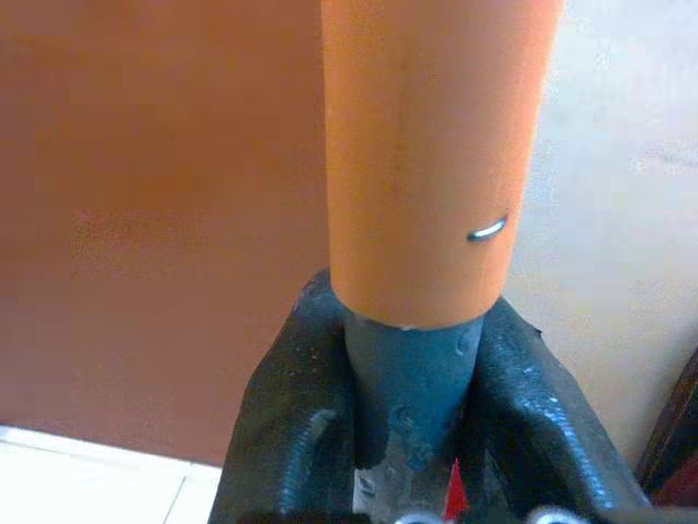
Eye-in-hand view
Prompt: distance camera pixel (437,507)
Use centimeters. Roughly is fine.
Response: Depth: 8 centimeters.

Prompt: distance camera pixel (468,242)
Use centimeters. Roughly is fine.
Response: Depth: 6 centimeters.

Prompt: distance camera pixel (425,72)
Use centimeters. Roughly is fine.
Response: Depth: 5 centimeters.

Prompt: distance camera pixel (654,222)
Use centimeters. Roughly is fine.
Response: Depth: 64 centimeters.

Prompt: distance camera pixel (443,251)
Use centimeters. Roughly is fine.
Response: Depth: 6 centimeters.

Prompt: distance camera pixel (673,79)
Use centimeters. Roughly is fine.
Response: Depth: 54 centimeters.

